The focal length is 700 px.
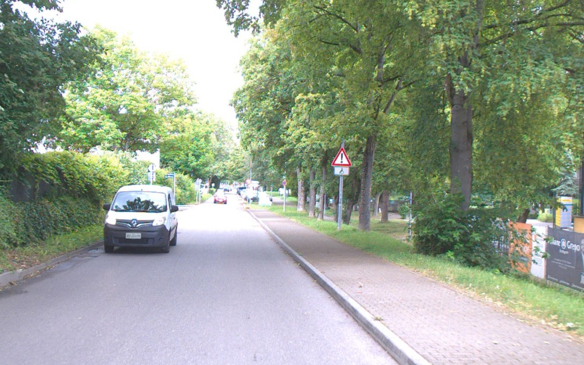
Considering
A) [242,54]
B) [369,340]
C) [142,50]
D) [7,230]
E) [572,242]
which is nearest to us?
[369,340]

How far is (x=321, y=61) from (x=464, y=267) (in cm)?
1367

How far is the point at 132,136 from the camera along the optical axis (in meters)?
58.5

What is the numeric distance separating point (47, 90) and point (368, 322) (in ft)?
25.2

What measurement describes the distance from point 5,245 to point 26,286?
2073mm

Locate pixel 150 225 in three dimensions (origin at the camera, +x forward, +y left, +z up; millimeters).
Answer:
(18793, 3834, -1107)

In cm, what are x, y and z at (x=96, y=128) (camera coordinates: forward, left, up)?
(5258, 1484, 393)

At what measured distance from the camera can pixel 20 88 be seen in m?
12.7

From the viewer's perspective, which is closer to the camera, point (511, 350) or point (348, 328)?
point (511, 350)

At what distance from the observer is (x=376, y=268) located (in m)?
14.3

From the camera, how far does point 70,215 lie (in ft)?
66.3

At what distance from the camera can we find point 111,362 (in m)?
6.64

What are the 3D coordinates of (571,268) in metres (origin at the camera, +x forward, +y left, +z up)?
(23.56, -9.17, -2.70)

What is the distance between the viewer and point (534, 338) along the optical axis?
7260 mm

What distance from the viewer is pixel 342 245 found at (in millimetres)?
21286

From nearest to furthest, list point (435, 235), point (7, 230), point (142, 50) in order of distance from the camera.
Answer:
point (7, 230), point (435, 235), point (142, 50)

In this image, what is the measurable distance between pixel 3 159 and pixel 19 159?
1.27ft

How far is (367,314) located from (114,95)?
4783 centimetres

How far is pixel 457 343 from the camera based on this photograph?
7026 millimetres

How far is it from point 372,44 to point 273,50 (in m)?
21.4

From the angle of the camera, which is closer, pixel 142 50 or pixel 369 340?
pixel 369 340

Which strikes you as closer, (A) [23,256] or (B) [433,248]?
(A) [23,256]

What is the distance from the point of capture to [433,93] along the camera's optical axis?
19843 millimetres
